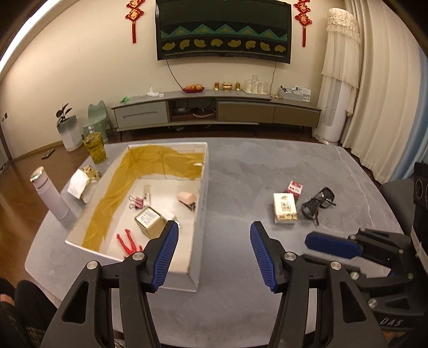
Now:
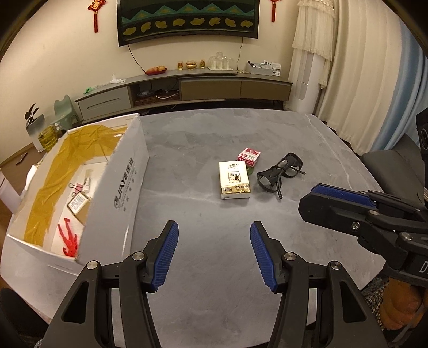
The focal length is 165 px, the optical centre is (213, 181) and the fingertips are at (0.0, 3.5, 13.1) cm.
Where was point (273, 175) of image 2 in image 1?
[313, 206]
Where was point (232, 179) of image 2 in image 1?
[284, 209]
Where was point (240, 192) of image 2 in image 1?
[290, 219]
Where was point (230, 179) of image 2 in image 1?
[282, 208]
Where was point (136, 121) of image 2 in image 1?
[207, 150]
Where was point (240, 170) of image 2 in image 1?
[289, 201]
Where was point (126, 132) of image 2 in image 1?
[204, 162]
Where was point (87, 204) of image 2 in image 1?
[160, 221]
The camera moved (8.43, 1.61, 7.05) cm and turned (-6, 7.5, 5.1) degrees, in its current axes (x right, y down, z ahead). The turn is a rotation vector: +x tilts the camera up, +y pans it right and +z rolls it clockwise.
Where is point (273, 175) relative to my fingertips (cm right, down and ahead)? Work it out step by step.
In image 1: (313, 206)
Lens distortion: too large to triangulate
Estimated depth: about 31.6 cm
Right of the camera: about 12.1 cm
Down from the camera: about -1.1 cm
Offset = (right, down, depth) - fingertips = (12.1, -1.1, 31.6) - (0.0, 3.5, 13.1) = (12.1, -4.6, 18.5) cm
Between the fingers? no
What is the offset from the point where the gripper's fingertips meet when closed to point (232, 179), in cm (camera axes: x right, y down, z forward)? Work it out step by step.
In image 1: (284, 209)
Lens distortion: too large to triangulate
Estimated depth: about 29.8 cm
Right of the camera: about 3.4 cm
Down from the camera: about -0.2 cm
Offset = (right, down, depth) - fingertips = (3.4, -0.2, 29.8) - (0.0, 3.5, 13.1) = (3.4, -3.7, 16.7) cm
Between the fingers? no
